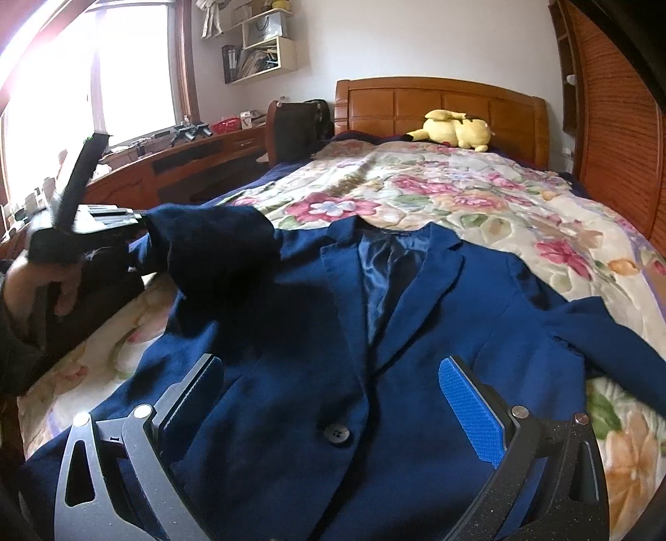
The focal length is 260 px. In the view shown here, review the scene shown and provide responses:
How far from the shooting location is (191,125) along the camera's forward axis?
4.029 feet

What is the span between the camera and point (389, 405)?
20.2cm

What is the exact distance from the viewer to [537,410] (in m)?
0.157

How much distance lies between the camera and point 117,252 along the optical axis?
12.99 inches

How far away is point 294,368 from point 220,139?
1492mm

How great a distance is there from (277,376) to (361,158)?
3.839 ft

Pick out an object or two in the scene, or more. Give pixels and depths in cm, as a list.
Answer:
- sleeve (217, 238): 28.7 cm
- floral blanket (458, 188): 74.1 cm

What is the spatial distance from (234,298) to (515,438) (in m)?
0.331

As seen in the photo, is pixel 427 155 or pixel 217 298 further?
pixel 427 155

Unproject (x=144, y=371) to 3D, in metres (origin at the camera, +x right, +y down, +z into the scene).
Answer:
(-0.223, 0.101, 0.245)

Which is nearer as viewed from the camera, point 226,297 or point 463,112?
point 226,297

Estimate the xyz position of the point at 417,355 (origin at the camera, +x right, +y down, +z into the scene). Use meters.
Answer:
(0.087, 0.068, 0.247)

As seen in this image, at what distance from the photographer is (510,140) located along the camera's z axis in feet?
3.757

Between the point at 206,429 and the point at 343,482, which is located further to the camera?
the point at 206,429

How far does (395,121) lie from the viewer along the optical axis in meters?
1.393

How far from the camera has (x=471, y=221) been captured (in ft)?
1.705

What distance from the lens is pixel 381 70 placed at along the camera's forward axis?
4.177ft

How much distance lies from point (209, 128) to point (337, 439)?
1.772 m
